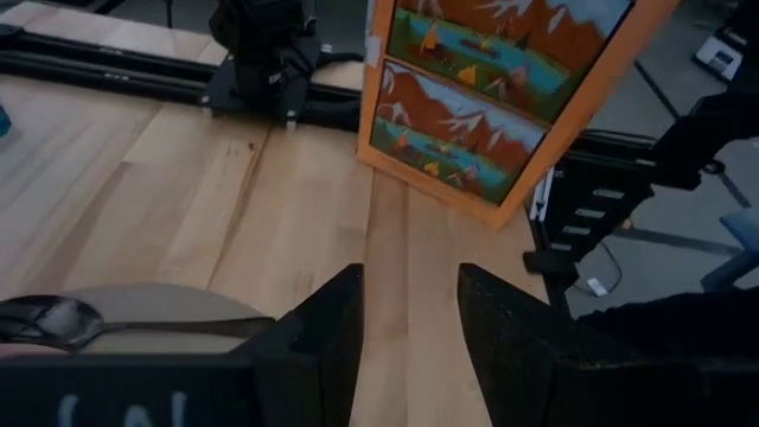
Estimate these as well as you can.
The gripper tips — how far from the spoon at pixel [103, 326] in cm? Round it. around 31 centimeters
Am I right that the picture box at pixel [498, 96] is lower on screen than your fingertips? no
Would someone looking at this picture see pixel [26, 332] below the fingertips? yes
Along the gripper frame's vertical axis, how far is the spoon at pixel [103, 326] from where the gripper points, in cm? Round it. down by 13 centimeters
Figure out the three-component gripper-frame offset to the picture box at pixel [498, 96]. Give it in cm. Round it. right by 9 centimeters, then up by 4 centimeters, then forward by 25 centimeters
